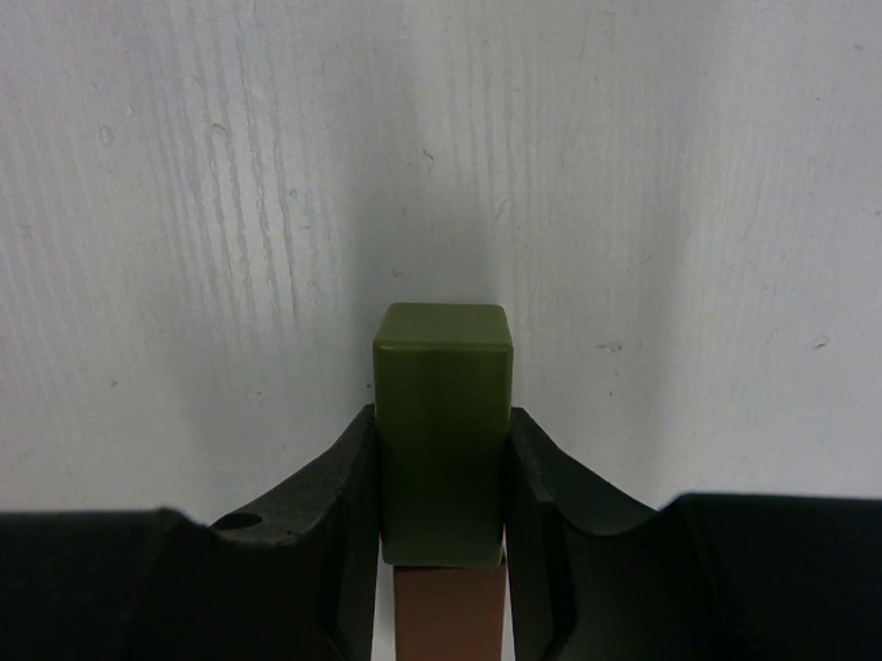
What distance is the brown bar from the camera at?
Roughly 14 cm.

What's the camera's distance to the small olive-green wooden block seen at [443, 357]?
Roughly 11 cm.

